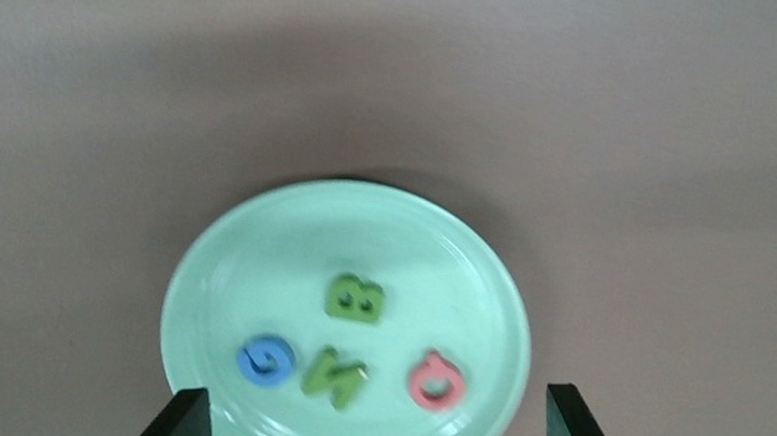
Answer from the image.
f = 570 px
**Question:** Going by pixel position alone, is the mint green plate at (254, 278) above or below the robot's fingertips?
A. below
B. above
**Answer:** B. above

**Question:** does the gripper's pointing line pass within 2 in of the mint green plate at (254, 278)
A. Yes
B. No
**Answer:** B. No

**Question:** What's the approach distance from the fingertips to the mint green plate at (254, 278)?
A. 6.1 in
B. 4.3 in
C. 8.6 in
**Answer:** A. 6.1 in

